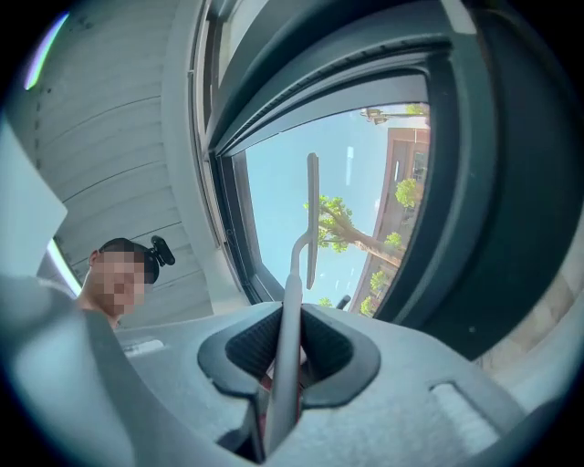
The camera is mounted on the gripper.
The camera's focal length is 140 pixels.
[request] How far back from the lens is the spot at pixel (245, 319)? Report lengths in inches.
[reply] Approximately 2.7 in.
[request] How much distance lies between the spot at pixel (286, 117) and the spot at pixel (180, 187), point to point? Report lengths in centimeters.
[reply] Approximately 141.8 cm.
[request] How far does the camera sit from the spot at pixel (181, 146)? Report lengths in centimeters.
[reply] Approximately 89.6 cm.
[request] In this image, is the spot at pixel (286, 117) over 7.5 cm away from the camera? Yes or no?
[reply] Yes.
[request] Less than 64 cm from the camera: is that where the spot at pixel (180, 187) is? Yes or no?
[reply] No.
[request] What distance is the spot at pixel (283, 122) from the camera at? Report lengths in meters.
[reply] Approximately 0.192 m.
